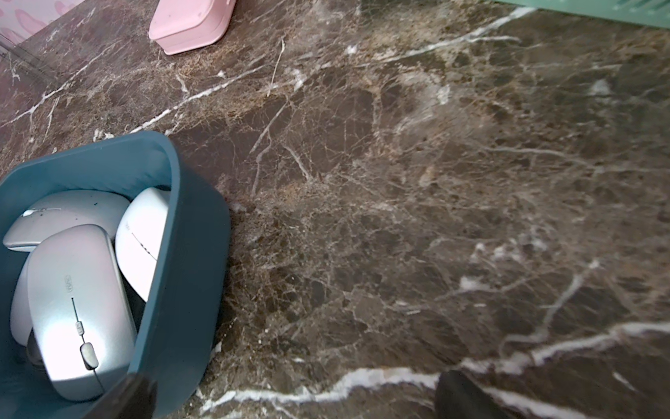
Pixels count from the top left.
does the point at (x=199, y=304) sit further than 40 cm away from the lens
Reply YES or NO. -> NO
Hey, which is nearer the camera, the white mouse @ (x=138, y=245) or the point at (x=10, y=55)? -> the white mouse @ (x=138, y=245)
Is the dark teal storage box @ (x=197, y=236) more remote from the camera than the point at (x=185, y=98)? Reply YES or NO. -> NO
